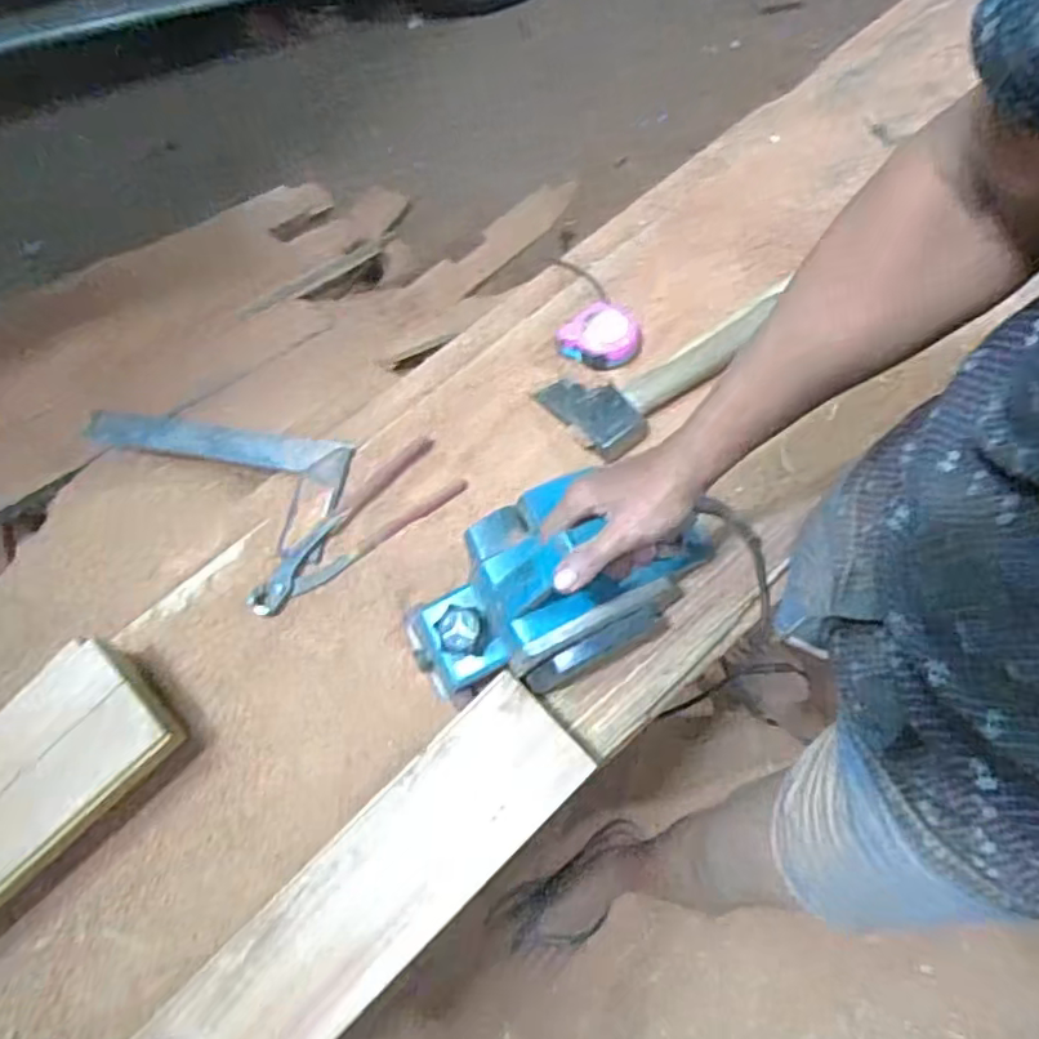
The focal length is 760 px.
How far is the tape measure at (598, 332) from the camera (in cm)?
76.8
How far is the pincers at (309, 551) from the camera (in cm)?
72.4
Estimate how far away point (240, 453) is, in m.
0.759
